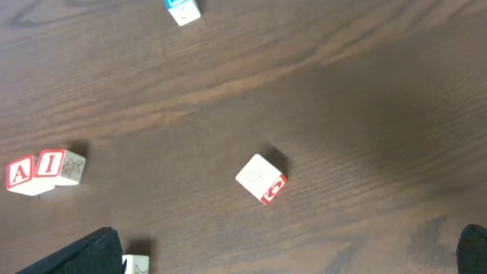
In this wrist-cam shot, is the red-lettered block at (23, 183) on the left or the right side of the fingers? Left.
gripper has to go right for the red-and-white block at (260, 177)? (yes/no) No.
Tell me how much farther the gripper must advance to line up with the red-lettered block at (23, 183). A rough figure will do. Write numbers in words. Twenty-two centimetres.
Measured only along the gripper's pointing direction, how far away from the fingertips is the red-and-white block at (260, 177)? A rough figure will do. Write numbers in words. Eighteen centimetres.
